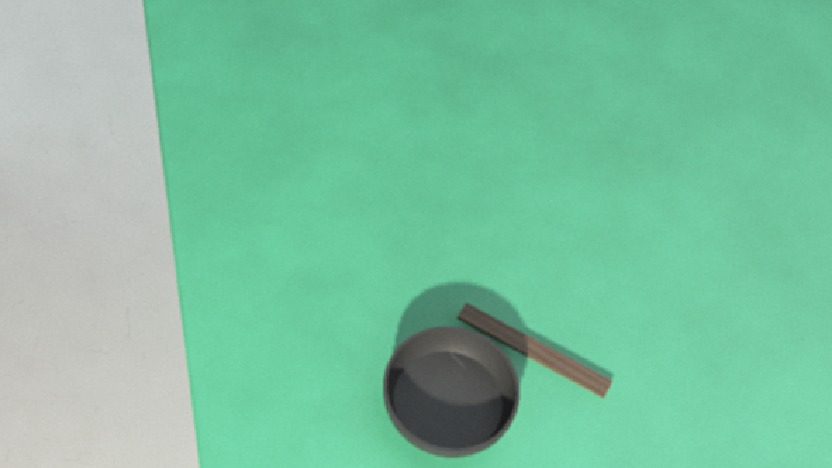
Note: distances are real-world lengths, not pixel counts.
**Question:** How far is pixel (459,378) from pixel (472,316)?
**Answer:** 0.036 m.

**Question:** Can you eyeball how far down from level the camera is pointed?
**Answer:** 56 deg.

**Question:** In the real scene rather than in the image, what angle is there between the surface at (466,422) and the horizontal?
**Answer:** 0 deg.

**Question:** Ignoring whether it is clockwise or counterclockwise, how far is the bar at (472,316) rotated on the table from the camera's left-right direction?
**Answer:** 30 deg.

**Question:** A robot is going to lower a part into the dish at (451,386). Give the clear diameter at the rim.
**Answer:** 0.061 m.

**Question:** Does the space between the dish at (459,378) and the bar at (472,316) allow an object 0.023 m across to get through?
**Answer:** No.

